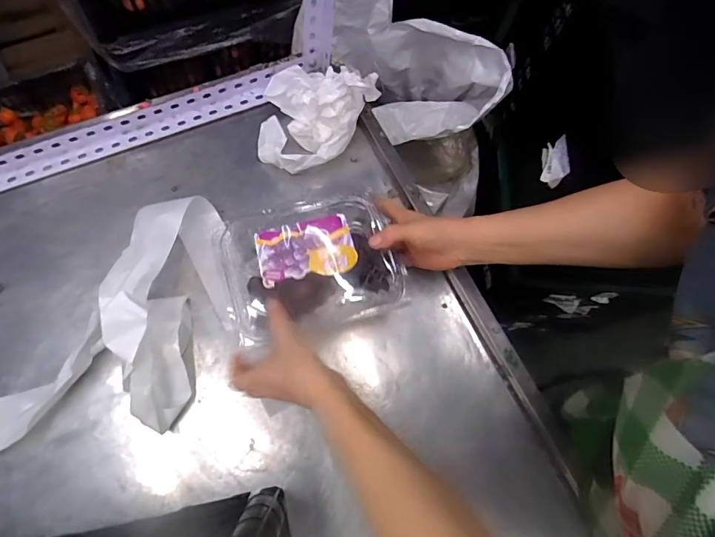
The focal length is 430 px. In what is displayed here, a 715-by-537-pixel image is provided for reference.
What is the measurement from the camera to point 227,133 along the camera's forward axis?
0.630 metres

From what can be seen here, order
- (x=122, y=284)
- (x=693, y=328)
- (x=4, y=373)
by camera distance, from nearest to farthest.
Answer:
(x=693, y=328)
(x=122, y=284)
(x=4, y=373)

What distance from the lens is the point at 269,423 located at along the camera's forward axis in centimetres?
50.7

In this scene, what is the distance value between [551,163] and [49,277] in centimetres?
80.8

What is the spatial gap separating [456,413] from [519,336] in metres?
0.790

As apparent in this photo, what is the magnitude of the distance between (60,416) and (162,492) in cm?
15.1

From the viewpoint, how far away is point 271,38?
2.796 feet

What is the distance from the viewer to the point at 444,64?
2.609 ft

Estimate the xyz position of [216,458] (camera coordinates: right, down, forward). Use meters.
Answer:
(-0.166, 0.221, 0.486)

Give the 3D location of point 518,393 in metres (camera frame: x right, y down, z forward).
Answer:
(0.188, 0.147, 0.534)

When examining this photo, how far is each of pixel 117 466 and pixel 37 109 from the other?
1.069 m

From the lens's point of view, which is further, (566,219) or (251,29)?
(251,29)

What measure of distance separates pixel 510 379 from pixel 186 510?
400mm

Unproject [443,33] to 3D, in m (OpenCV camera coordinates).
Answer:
(0.141, -0.394, 0.742)

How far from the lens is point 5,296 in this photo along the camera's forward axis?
51.0 centimetres

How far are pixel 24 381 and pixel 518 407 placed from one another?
0.588 metres

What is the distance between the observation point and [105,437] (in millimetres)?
478

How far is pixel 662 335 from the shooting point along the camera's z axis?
3.692 ft

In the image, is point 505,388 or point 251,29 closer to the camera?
point 505,388

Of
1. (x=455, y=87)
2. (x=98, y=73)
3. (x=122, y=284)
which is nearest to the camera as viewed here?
(x=122, y=284)

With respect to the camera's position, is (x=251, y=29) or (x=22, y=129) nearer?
(x=251, y=29)

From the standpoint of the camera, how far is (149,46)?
763mm

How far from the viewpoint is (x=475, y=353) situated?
1.824 ft
